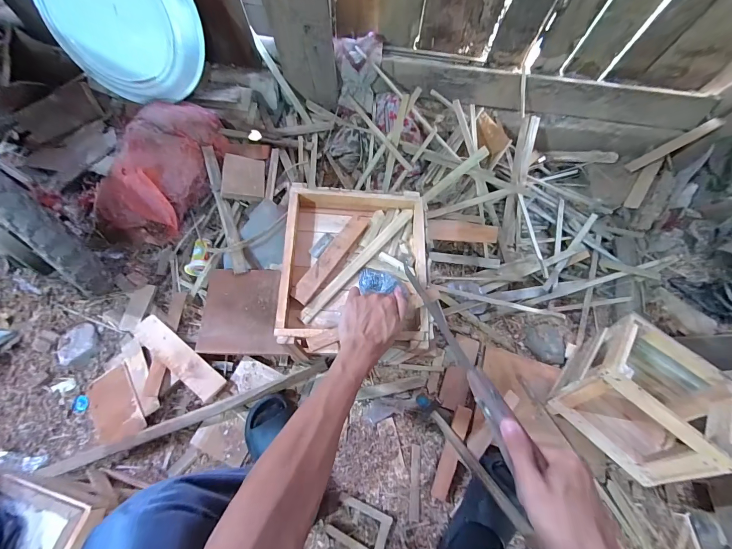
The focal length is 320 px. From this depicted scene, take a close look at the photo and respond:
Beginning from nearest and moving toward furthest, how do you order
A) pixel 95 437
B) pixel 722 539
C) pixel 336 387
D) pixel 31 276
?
pixel 336 387 < pixel 722 539 < pixel 95 437 < pixel 31 276

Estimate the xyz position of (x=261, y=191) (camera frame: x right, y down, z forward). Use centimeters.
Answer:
(-28.1, -22.3, 85.8)

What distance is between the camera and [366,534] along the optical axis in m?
0.61

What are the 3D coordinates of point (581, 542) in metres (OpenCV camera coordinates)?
(0.170, 0.212, 0.252)

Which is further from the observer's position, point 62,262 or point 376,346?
point 62,262

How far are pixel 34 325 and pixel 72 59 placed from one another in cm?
68.6

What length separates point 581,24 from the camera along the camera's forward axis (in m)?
0.82

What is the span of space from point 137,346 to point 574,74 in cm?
137.9

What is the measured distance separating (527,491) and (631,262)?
850 millimetres

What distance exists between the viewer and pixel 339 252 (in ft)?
1.77

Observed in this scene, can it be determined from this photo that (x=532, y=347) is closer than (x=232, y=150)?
Yes

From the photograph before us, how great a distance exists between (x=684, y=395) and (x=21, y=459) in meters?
1.36

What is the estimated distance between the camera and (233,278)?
0.76 metres

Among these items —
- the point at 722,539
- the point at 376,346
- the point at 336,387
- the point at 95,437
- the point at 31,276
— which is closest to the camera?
the point at 336,387

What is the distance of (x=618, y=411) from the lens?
0.63 meters

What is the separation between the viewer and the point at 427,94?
0.95 m

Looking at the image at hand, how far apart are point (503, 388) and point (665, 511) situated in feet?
1.21

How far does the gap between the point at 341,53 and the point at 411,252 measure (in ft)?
2.20

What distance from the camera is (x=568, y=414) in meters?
0.62

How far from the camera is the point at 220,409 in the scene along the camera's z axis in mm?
680

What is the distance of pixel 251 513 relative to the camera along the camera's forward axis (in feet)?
0.78

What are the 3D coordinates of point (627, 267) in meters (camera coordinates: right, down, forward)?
(0.672, -0.016, 0.822)
